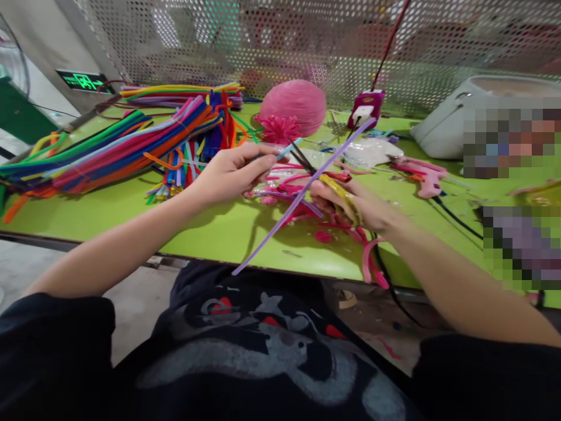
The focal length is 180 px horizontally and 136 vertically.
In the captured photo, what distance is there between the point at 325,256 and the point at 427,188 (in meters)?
0.280

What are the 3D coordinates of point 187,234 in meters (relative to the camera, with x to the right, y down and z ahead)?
(-0.141, 0.048, 0.257)

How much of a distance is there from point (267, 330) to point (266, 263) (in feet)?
0.311

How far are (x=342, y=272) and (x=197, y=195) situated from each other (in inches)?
9.05

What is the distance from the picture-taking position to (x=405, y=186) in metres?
0.410

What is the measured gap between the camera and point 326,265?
0.266 meters

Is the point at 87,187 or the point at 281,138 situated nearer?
the point at 87,187

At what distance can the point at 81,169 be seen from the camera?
24.4 cm

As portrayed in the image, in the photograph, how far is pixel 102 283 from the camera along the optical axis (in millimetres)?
175

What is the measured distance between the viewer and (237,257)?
0.808 ft

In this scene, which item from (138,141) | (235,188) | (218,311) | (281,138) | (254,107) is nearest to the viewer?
(235,188)

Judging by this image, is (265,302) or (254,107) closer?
(265,302)

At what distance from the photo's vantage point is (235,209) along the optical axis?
297 millimetres

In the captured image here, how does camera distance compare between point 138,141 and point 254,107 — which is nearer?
point 138,141

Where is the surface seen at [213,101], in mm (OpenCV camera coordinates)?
(-164, -353, 431)

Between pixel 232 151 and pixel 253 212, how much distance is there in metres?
0.136

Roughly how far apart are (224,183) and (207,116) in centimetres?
23.6

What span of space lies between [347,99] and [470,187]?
0.458 meters

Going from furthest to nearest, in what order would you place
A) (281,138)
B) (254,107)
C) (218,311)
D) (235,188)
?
(254,107), (281,138), (218,311), (235,188)

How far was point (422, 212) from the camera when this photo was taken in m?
0.377

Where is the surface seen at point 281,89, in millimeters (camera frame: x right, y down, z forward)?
(-2, -344, 400)

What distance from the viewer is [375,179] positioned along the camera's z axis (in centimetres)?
41.1

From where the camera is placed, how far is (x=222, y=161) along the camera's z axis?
196 mm
